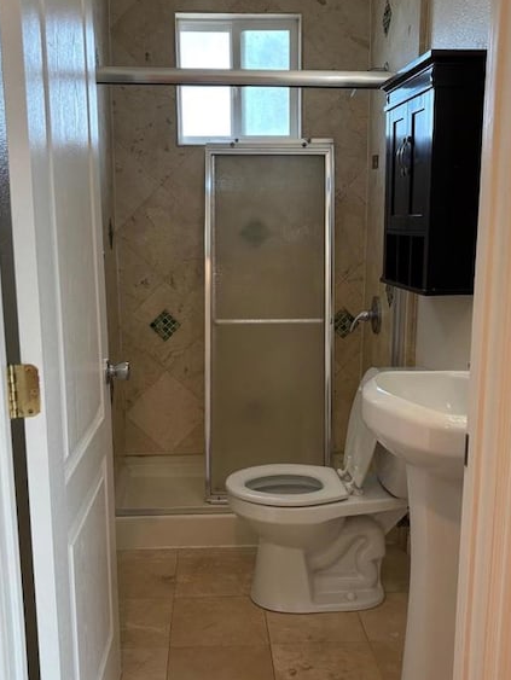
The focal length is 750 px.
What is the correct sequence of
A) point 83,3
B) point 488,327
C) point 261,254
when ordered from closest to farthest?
point 488,327, point 83,3, point 261,254

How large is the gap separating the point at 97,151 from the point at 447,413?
110 cm

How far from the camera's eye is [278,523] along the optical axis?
98.6 inches

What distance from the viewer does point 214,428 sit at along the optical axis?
11.1ft

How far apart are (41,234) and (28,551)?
610mm

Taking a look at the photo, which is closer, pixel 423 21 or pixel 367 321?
pixel 423 21

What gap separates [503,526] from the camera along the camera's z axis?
1.17 metres

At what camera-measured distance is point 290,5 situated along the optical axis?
3519mm

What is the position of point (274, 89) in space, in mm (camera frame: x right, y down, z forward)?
(92, -1187, 3639)

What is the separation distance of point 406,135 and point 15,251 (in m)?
1.52

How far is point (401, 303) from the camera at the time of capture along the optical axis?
2.90 meters

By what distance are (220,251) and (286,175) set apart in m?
0.45

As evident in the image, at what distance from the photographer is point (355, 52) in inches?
140

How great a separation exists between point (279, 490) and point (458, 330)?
95cm

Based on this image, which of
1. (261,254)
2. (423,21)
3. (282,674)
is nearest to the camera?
(282,674)

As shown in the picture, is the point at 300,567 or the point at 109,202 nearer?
the point at 300,567

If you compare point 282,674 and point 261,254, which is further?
point 261,254

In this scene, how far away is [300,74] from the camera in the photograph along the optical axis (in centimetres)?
271

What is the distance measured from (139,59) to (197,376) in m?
1.50

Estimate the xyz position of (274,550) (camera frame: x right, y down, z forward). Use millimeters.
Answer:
(68, 736, 2602)

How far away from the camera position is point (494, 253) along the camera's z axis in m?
1.15

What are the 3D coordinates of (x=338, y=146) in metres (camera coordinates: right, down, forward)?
(0.39, -0.91, 3.60)

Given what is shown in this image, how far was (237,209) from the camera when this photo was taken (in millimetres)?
3366
